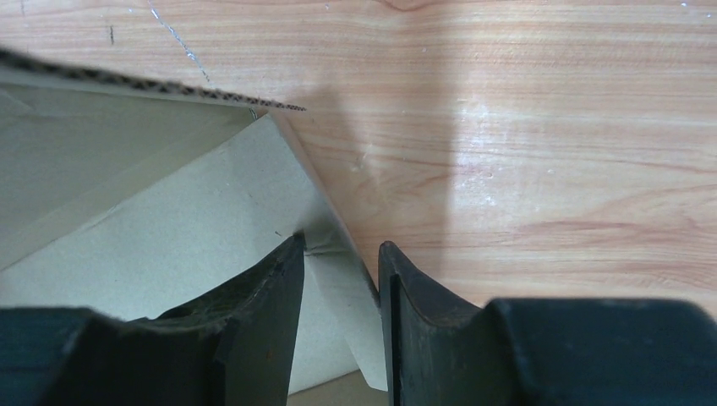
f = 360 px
Input: Estimate how far from the lens pixel (x=265, y=315) is. (Unit: millimetres)
Output: Pixel (x=265, y=315) sits 89 millimeters from the camera.
Input: Say the depth of pixel (x=146, y=173). (Unit: millimetres)
Output: From the viewpoint of this photo, pixel (x=146, y=173) is 159 millimeters away.
Input: Pick the nearer of pixel (x=272, y=298) and pixel (x=480, y=270).
Output: Between pixel (x=272, y=298) and pixel (x=480, y=270), the one more in the foreground is pixel (x=272, y=298).
Input: Range to pixel (x=25, y=280), in millimetres?
Output: The scene depth at pixel (x=25, y=280) is 189 millimeters.
Input: How far are pixel (x=354, y=75) and pixel (x=146, y=173) from each other, in millimetres?
Output: The direct distance between pixel (x=354, y=75) and pixel (x=146, y=173) works out to 101 millimeters.
